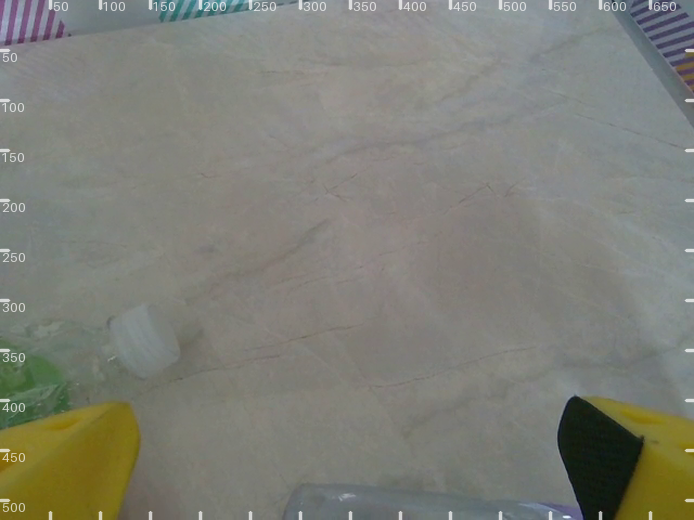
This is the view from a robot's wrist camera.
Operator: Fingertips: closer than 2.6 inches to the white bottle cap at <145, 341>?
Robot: no
